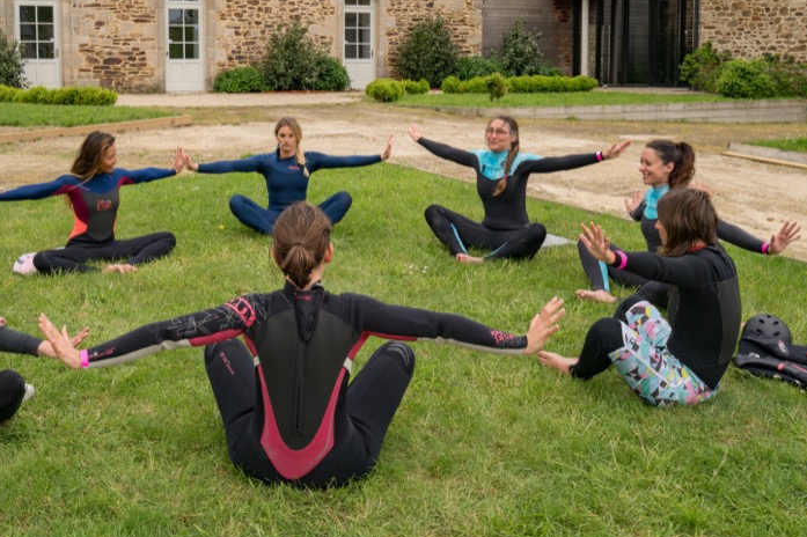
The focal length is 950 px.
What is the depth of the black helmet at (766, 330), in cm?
496.1
